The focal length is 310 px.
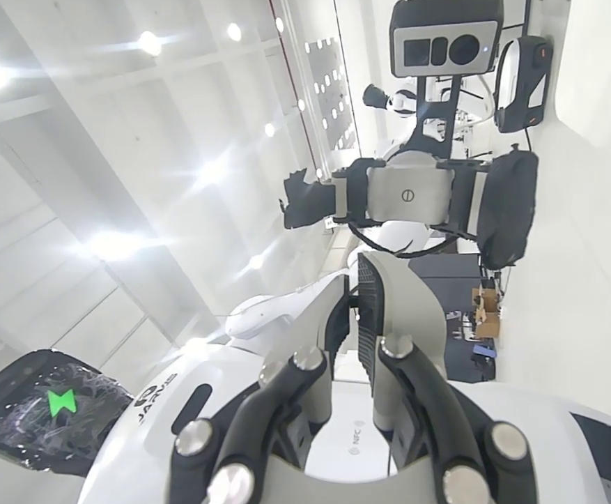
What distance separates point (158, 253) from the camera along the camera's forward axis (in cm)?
449.0

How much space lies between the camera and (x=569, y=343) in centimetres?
188.5

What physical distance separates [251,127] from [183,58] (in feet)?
4.859

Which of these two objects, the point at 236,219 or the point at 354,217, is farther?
the point at 236,219

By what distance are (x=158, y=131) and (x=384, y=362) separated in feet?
16.852

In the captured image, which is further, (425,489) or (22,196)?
(22,196)

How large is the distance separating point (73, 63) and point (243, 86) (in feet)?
9.205

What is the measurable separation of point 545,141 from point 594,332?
1.843m

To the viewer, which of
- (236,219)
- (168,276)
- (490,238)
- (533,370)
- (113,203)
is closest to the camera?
(490,238)

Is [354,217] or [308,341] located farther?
[354,217]

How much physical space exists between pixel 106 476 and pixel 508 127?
3530 millimetres

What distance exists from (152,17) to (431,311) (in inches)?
230.16

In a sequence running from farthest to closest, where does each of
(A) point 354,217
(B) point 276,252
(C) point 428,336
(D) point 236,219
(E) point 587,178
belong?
1. (B) point 276,252
2. (D) point 236,219
3. (E) point 587,178
4. (A) point 354,217
5. (C) point 428,336

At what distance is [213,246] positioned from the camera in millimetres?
5407

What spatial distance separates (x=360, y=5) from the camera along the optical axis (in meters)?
6.343

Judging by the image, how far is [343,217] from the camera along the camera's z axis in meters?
0.274

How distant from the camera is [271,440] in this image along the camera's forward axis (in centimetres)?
7.8

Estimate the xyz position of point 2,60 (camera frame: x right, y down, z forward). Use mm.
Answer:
(-2504, -1597, 3169)

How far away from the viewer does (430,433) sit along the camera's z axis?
0.072 metres

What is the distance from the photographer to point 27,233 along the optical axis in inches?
129.19

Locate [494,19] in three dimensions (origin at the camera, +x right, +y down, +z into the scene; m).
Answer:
(0.132, -0.160, 0.206)

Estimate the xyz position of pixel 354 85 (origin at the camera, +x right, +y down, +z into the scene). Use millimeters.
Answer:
(1189, -3792, 7251)

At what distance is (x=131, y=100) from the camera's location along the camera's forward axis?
428.7 centimetres
